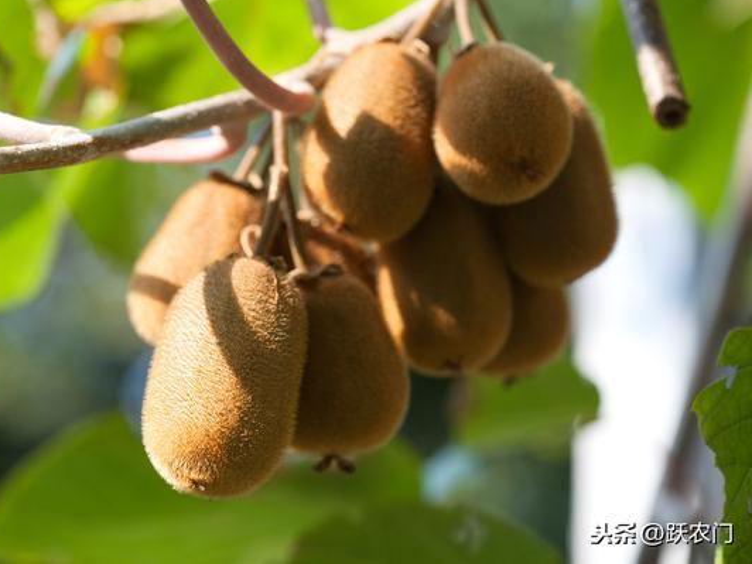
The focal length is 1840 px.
Looking through the camera, the cluster of kiwi fruit is about 54.4 centimeters away.
For the point at (98, 437) versus the fuzzy brown kiwi located at (225, 380), the deeper object is the point at (98, 437).
The camera depth at the kiwi stem located at (293, 224) is 53.0 centimeters.
In this image, the depth of the point at (522, 133) is roughly 51.4 centimeters.
The point at (351, 180) is at a depth of 51.7 centimeters.
The real-world distance between the kiwi stem located at (293, 224) and the cluster of kiwi fruit located at (382, 266) is approximately 3.2 centimeters.
Relative to the camera, the point at (438, 154) sits at a depth of 52.1 centimeters.
